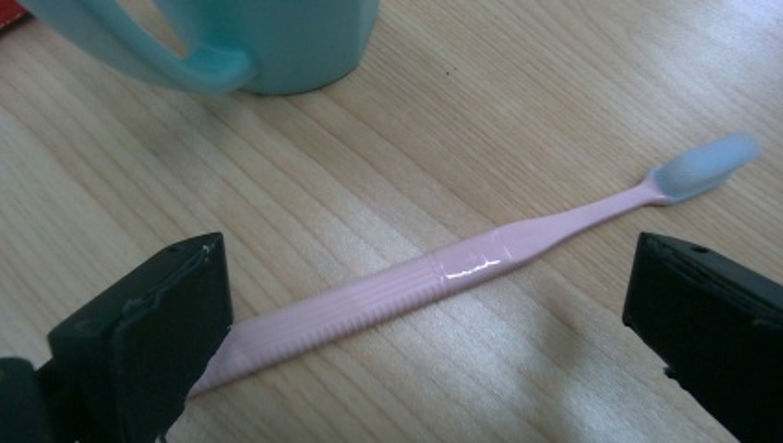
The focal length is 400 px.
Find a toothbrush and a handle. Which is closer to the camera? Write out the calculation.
Toothbrush: at (283, 333), depth ≈ 10.8 cm
Handle: at (93, 23), depth ≈ 6.9 cm
Compare the depths: 6.9 < 10.8
Closer to the camera: handle
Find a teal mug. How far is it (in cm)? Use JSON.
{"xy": [270, 47], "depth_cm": 11.5}
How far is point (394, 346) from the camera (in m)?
0.107
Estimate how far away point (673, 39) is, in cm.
15.4
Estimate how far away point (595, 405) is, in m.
0.103
